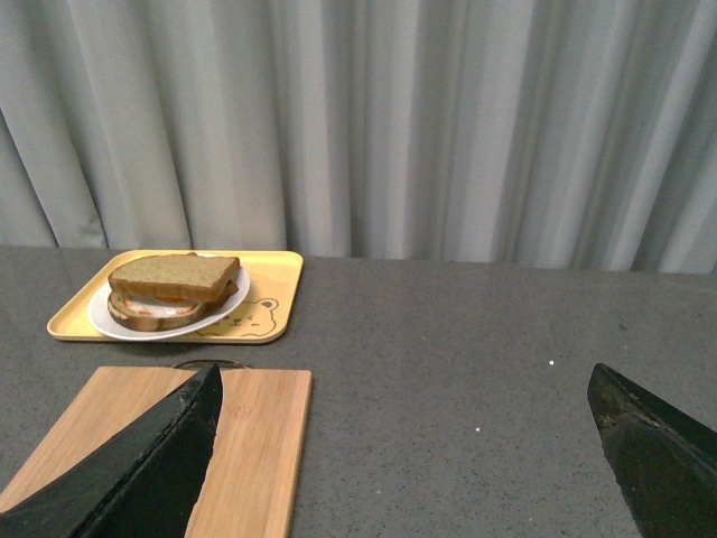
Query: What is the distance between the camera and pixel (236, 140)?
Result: 641 mm
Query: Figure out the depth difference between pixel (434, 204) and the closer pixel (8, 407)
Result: 258 mm
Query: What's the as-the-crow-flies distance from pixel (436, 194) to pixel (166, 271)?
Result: 416 mm
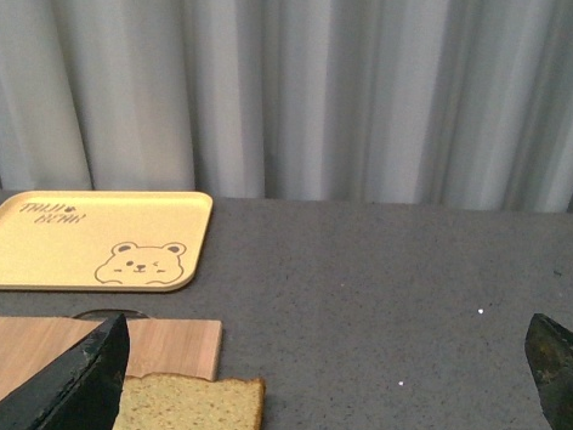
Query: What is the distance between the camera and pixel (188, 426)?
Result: 370 mm
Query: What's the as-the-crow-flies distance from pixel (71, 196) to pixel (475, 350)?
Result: 602 mm
